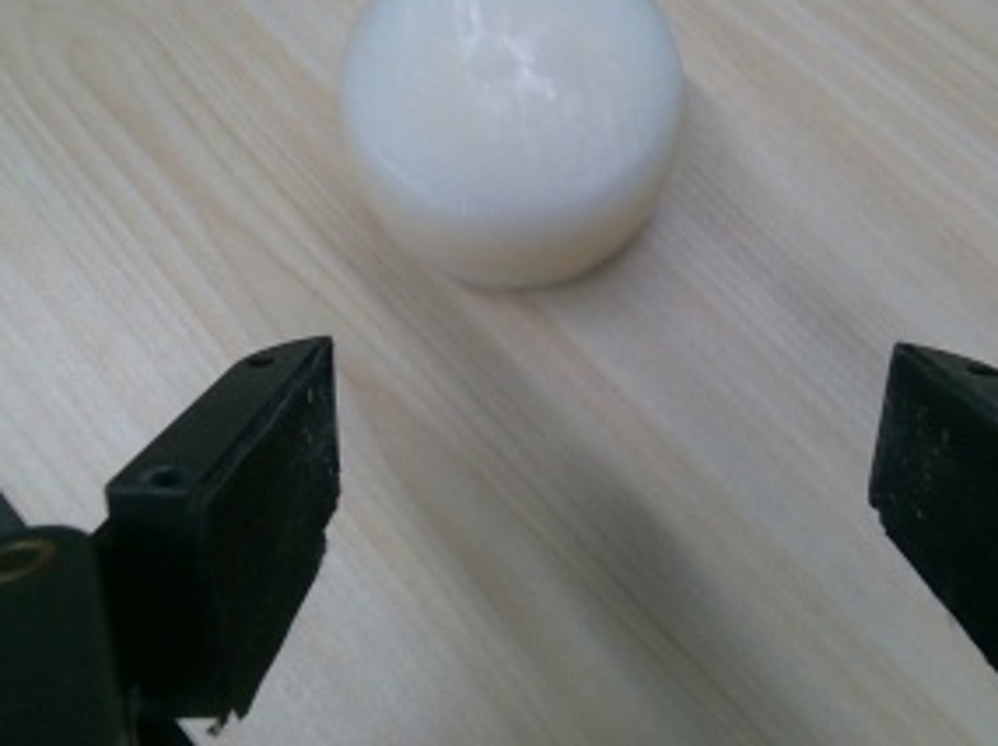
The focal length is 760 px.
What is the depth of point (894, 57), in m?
0.177
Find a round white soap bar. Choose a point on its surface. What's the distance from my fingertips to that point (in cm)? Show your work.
Where the fingertips would meet: at (591, 369), depth ≈ 11.2 cm
Round white soap bar: at (513, 106), depth ≈ 13.3 cm
Ahead = object depth - fingertip depth = 13.3 - 11.2 = 2.1 cm
Right of the fingertips ≈ -1.2 cm
Down from the fingertips ≈ -4.5 cm
Straight-line distance = sqrt(ahead^2 + right^2 + down^2) = sqrt(2.1^2 + (-1.2)^2 + (-4.5)^2) = 5.1 cm
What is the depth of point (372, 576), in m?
0.151
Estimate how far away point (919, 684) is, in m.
0.147
